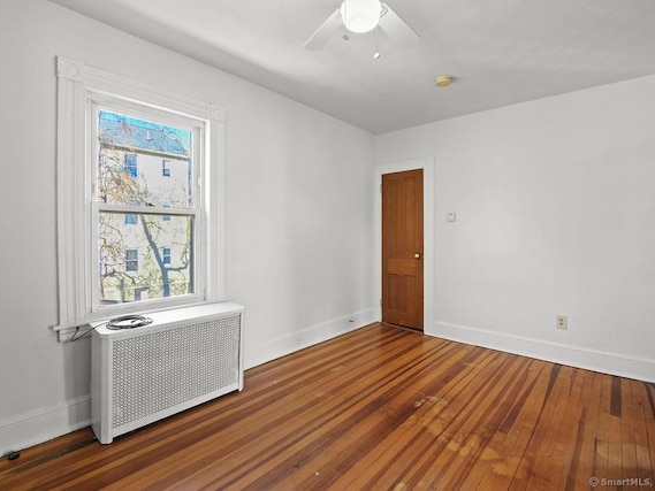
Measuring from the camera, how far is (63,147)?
2100 millimetres

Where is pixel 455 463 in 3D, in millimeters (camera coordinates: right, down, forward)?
(690, 1176, 1783)

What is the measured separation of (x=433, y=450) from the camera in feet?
6.24

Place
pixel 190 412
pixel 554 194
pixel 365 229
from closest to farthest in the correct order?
pixel 190 412, pixel 554 194, pixel 365 229

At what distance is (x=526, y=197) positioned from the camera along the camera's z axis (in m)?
3.31

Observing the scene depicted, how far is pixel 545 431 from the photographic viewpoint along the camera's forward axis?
205 centimetres

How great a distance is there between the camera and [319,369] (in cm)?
303

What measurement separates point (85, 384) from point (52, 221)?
3.42ft

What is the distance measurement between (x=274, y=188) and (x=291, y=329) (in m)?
1.44

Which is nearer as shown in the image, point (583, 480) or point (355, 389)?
point (583, 480)

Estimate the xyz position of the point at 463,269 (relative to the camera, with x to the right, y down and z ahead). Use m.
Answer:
(1.55, 0.27, 3.77)

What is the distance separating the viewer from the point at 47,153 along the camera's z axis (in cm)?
206

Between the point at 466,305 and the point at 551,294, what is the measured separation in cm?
85

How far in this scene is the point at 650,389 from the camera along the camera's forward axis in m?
2.56

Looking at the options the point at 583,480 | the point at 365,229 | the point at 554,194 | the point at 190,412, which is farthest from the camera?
the point at 365,229

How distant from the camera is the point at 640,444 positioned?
1.90m

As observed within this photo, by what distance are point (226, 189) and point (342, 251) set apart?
1.69 m

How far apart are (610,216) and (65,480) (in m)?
4.18

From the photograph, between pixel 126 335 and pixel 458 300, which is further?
pixel 458 300

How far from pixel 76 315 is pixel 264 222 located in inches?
61.5

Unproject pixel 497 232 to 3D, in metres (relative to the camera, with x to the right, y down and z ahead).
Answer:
(1.82, -0.13, 3.51)

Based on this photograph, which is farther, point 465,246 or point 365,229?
point 365,229

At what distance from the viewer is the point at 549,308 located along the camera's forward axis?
319cm
